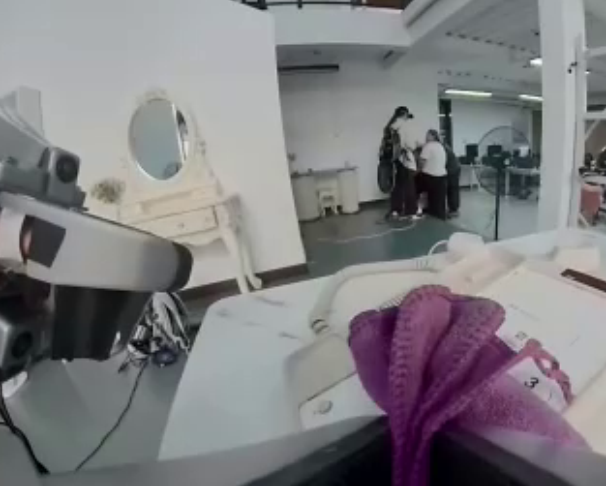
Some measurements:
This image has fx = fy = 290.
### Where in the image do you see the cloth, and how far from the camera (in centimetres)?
432,374, 7.5 centimetres

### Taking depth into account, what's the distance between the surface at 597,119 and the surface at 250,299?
220.7 centimetres

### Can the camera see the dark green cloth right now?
no

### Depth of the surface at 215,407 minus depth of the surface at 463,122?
-453.1 centimetres

